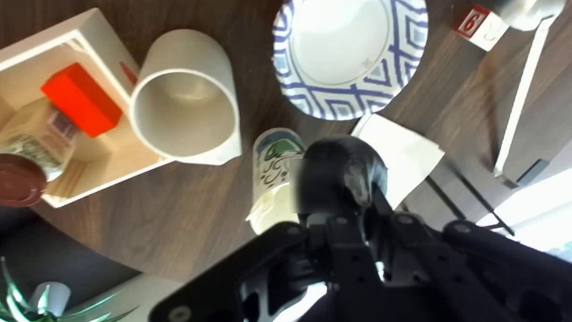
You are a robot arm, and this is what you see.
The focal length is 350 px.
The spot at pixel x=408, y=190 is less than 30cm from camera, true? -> No.
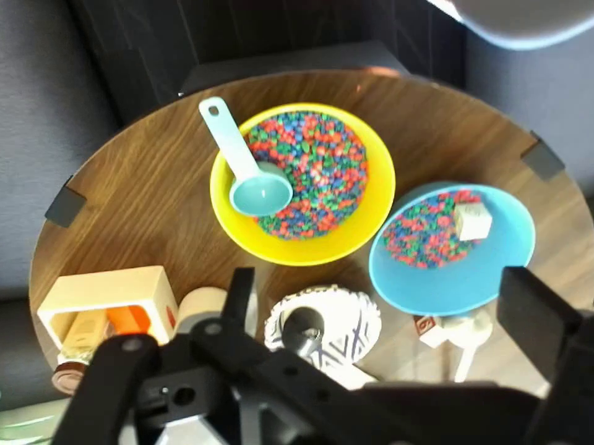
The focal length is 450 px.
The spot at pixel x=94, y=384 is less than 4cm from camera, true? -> No.
